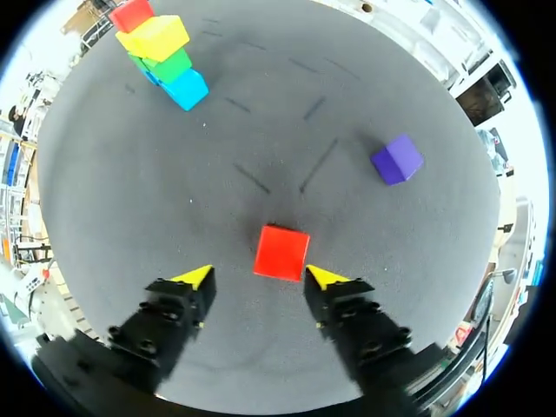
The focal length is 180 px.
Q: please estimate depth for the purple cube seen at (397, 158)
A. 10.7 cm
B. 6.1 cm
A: A
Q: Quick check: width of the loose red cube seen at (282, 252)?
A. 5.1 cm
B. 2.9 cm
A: B
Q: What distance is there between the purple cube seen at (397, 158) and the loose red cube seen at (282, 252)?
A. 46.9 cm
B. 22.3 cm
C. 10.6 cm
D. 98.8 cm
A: C
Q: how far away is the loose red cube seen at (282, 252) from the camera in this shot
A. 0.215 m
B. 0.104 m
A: B
